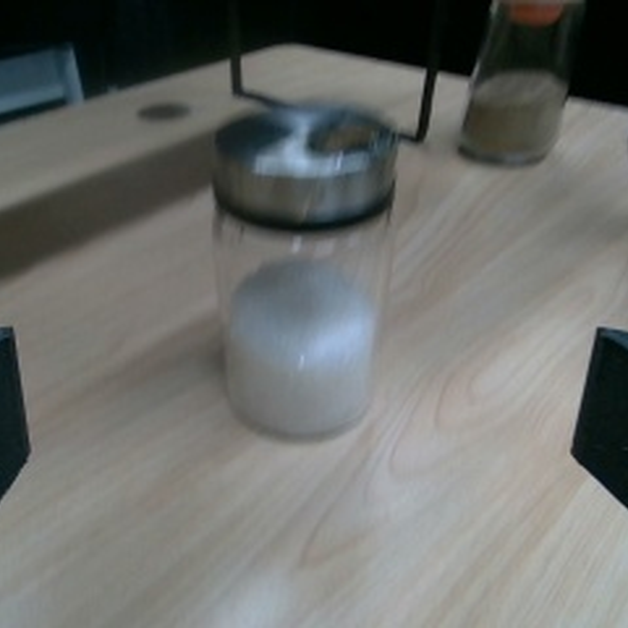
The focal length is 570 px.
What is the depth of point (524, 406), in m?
0.222
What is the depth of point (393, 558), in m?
0.174
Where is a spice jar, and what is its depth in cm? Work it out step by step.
Location: (524, 66)
Edge pixels: (473, 68), (566, 87)
Size in the image = sqrt((566 - 473)^2 + (87 - 68)^2) = 95 px
Real size ≈ 6.0 cm
Depth = focal length * real size / size in the image = 570 * 6.0 / 95 = 36.0 cm
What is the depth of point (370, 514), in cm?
18.6
